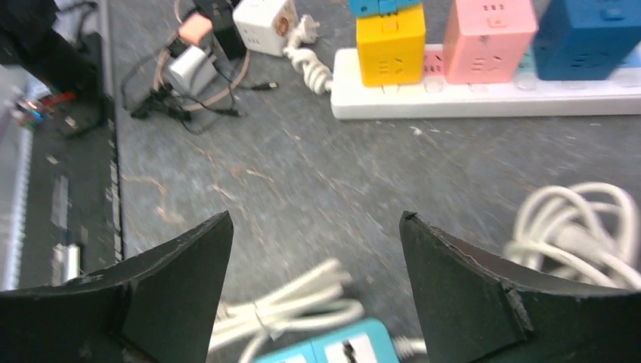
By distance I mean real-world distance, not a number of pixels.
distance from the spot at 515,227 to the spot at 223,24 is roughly 15.2 inches
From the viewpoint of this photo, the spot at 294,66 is 15.2 inches away.
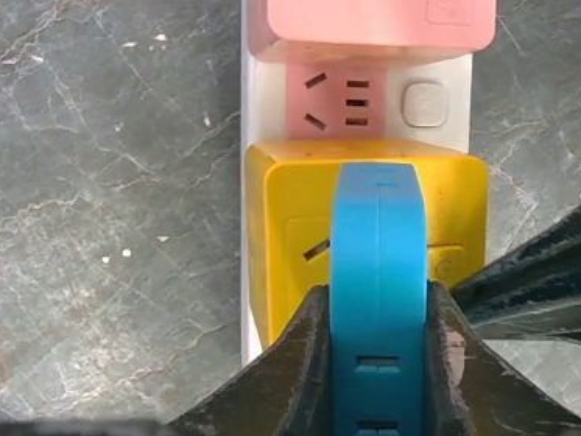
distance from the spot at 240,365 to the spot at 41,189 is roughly 3.8 inches
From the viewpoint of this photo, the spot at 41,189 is 9.6 inches away.
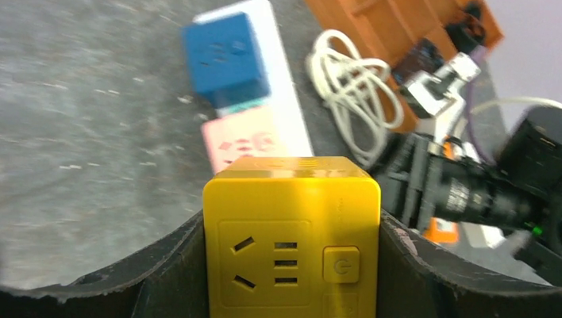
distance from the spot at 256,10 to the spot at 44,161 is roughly 9.3 inches
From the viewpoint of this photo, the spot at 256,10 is 13.8 inches away.
